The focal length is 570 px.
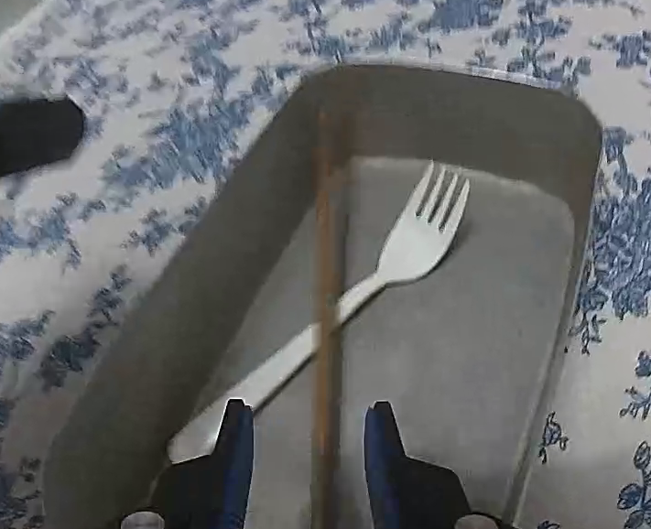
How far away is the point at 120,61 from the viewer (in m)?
0.391

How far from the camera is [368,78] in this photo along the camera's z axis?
22.9 cm

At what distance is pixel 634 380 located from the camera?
0.176 metres

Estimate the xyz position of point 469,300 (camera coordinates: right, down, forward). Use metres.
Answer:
(0.054, 0.013, 0.207)

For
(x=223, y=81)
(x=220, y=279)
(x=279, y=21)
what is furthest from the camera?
(x=279, y=21)

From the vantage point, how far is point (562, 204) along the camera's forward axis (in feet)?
0.739

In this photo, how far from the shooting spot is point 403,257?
22.0cm

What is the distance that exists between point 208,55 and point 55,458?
0.301 meters

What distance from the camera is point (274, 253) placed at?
0.233 meters

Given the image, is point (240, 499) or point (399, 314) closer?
point (240, 499)

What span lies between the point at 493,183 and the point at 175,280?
0.468ft

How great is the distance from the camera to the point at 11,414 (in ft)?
0.706

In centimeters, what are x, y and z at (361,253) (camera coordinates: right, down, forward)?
(1.5, -0.4, 23.0)

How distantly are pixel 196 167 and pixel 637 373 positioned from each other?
232 mm

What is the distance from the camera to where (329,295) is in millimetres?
212

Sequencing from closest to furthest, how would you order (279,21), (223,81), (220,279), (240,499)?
(240,499) → (220,279) → (223,81) → (279,21)

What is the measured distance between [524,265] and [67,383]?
19.5cm

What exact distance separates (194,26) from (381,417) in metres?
0.380

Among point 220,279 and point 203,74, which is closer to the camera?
point 220,279

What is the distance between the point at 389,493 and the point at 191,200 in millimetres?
213

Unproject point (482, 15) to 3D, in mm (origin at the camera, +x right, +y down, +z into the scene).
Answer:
(105, -166, 339)

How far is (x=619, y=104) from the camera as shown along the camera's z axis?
264 mm

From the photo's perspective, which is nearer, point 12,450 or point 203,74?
point 12,450
